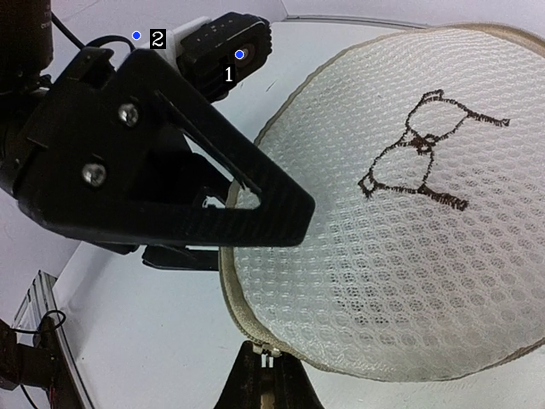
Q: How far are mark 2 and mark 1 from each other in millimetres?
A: 381 mm.
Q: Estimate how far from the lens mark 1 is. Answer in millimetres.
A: 144 mm.
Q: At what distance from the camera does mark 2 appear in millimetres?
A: 398 mm.
